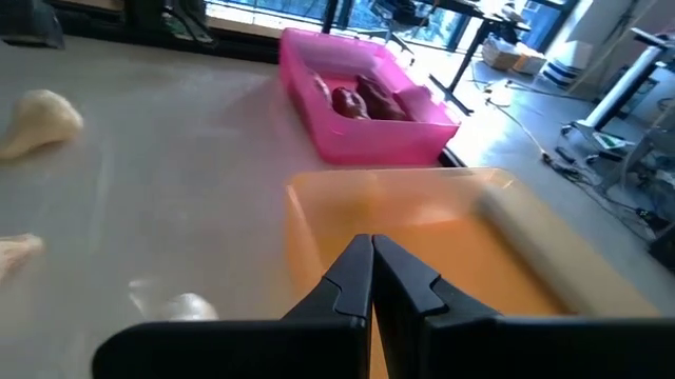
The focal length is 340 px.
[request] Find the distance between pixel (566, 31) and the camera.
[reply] Roughly 448.2 cm.
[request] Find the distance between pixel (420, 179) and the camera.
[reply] Roughly 32.6 cm.
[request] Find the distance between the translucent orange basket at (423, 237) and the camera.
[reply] Roughly 35.1 cm.
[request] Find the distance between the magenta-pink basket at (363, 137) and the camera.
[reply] Roughly 37.4 cm.
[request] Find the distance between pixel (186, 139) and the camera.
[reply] Roughly 36.0 cm.
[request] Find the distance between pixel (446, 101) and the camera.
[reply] Roughly 313.8 cm.
